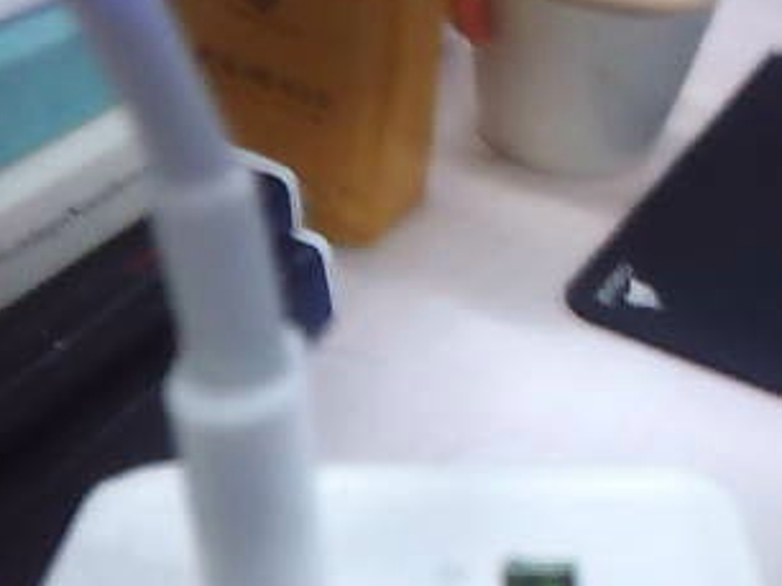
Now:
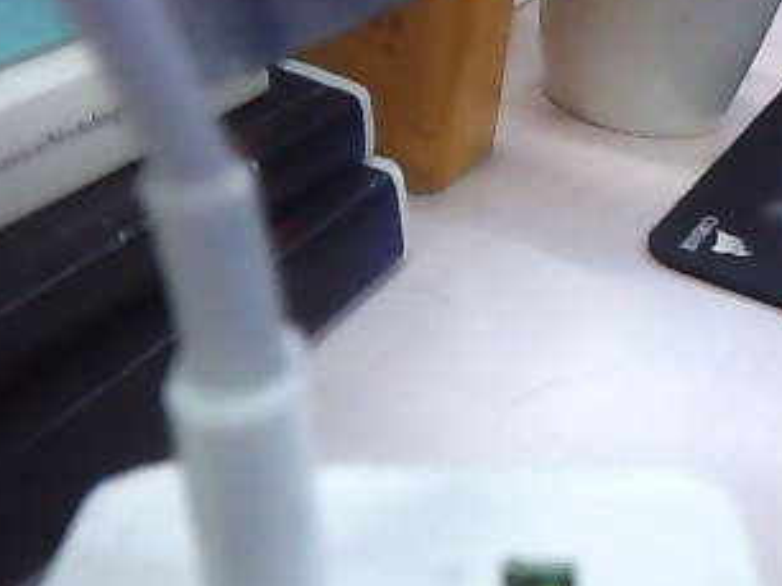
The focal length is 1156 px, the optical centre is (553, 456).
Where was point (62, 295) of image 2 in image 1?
[6, 400]
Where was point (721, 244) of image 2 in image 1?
[634, 293]
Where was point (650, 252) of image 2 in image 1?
[567, 304]
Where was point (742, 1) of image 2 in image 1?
[660, 54]
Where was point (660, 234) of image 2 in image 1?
[576, 285]
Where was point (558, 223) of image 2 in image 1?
[482, 276]
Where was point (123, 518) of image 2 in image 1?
on the gripper
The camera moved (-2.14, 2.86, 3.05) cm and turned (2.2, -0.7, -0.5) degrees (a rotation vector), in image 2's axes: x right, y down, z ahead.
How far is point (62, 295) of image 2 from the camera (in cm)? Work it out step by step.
Match in image 1: (6, 400)
Lens distortion: small
Corrected for the turn = (6, 400) rotated by (-2.2, 0.7, 0.5) degrees = (24, 440)
Shift in y = 440 - 295 = 145 px
Pixels from centre = 440 - 456 = -16 px
Depth = (focal length · move down - pixels from centre · move ahead) / shift = (1156 · 2.86 - (-16) · 3.05) / 145 = (3306.16 - (-48.8)) / 145 = 3354.96 / 145 = 23.1 cm
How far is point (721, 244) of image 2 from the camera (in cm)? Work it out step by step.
Match in image 1: (634, 293)
Lens distortion: small
Corrected for the turn = (634, 293) rotated by (-2.2, 0.7, 0.5) degrees = (649, 339)
Shift in y = 339 - 244 = 95 px
Pixels from centre = 339 - 456 = -117 px
Depth = (focal length · move down - pixels from centre · move ahead) / shift = (1156 · 2.86 - (-117) · 3.05) / 95 = (3306.16 - (-356.85)) / 95 = 3663.01 / 95 = 38.6 cm
